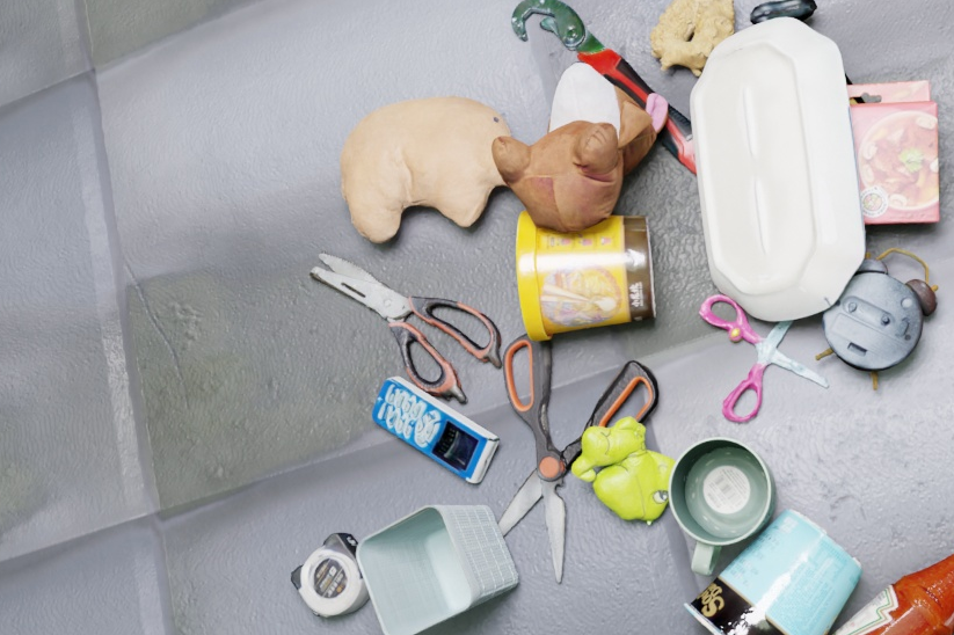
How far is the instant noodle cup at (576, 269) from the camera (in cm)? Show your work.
Edges: (515, 274), (653, 274)
True span across the line of sight ≈ 12.4 cm
Apparent span = 653 − 515 = 138 px
Focal length ≈ 1060 px
Depth = focal length × true span ÷ apparent span = 1060 × 12.4 ÷ 138 = 95.2 cm
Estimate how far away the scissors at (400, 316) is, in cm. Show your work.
Edges: (310, 271), (500, 366)
True span across the line of sight ≈ 20.7 cm
Apparent span = √((500 − 310)² + (366 − 271)²) = 212 px
Depth = focal length × true span ÷ apparent span = 1060 × 20.7 ÷ 212 = 103.5 cm
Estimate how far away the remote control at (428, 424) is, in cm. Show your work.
Edges: (378, 393), (490, 464)
True span across the line of sight ≈ 12.4 cm
Apparent span = √((490 − 378)² + (464 − 393)²) = 133 px
Depth = focal length × true span ÷ apparent span = 1060 × 12.4 ÷ 133 = 98.8 cm
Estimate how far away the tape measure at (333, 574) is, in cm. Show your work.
Edges: (331, 533), (331, 617)
True span across the line of sight ≈ 7.8 cm
Apparent span = 617 − 533 = 84 px
Depth = focal length × true span ÷ apparent span = 1060 × 7.8 ÷ 84 = 98.4 cm
